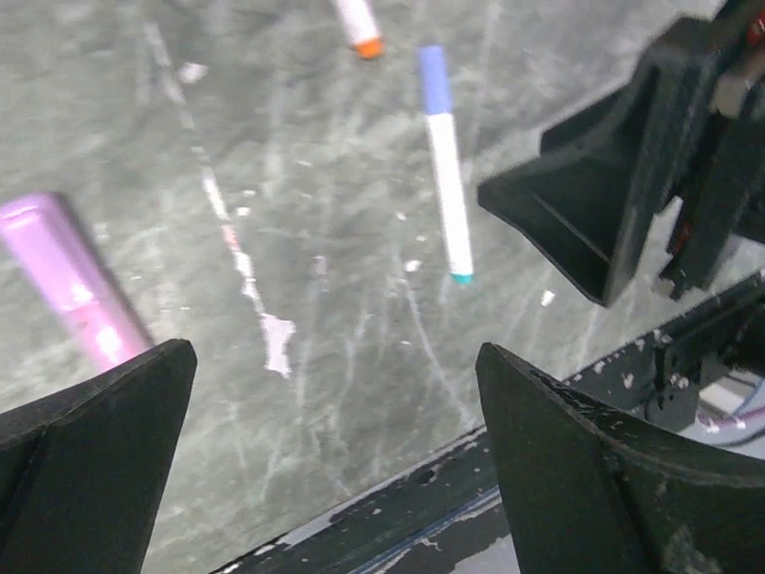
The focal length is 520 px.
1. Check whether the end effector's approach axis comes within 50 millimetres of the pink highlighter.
no
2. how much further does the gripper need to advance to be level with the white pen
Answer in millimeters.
134 millimetres
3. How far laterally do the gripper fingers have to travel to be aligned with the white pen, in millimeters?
right 54 millimetres
